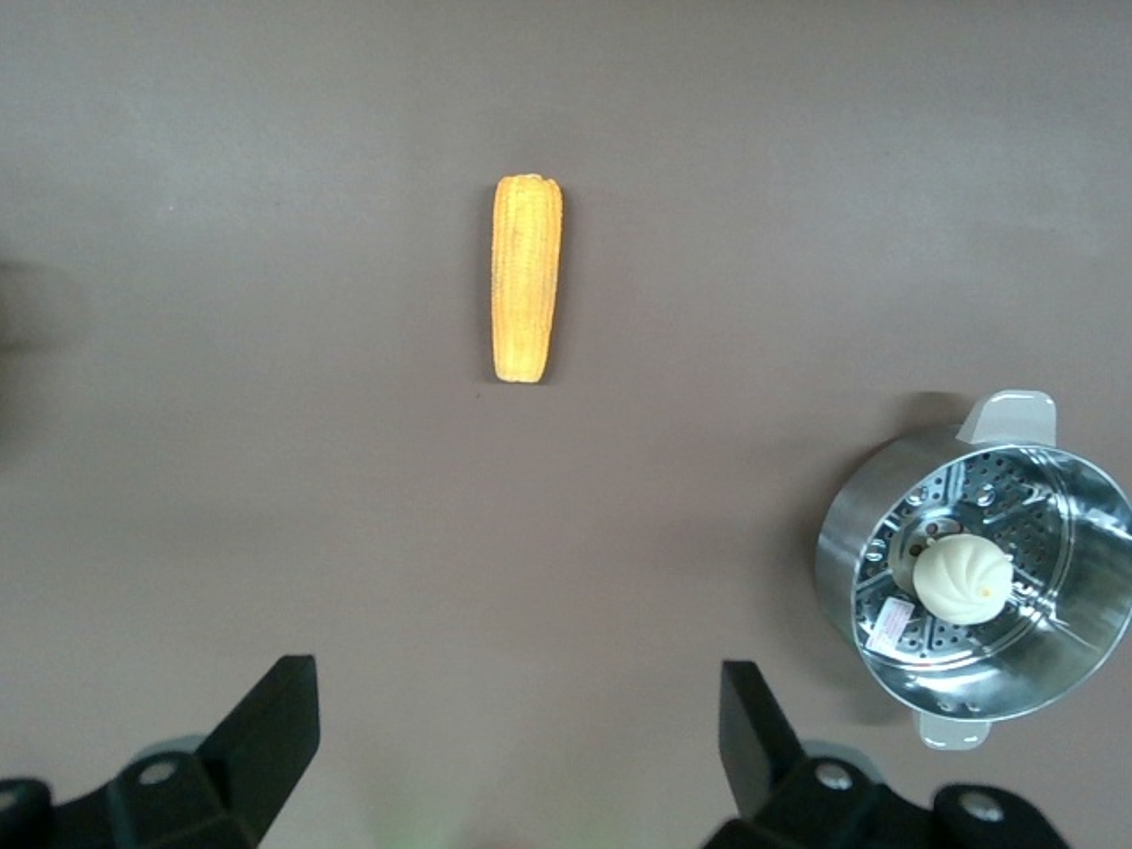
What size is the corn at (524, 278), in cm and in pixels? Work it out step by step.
True span ≈ 15.1 cm
Edges: (520, 381), (529, 176)
Span in pixels = √((529 − 520)² + (381 − 176)²) = 205 px
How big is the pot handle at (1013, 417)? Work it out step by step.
True span ≈ 6.8 cm
Edges: (968, 417), (1055, 417)
Span in pixels = 1055 − 968 = 87 px
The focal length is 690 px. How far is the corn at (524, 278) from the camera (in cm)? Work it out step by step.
Depth = focal length × true span ÷ span in pixels = 690 × 15.1 ÷ 205 = 50.8 cm
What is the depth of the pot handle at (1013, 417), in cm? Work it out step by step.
Depth = focal length × true span ÷ span in pixels = 690 × 6.8 ÷ 87 = 53.9 cm
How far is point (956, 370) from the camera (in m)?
0.578
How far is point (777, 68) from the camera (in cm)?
51.9
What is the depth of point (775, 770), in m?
0.113
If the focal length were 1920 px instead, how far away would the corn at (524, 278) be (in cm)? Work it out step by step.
Depth = focal length × true span ÷ span in pixels = 1920 × 15.1 ÷ 205 = 141.4 cm
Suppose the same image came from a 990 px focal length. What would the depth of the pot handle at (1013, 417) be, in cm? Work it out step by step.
Depth = focal length × true span ÷ span in pixels = 990 × 6.8 ÷ 87 = 77.4 cm
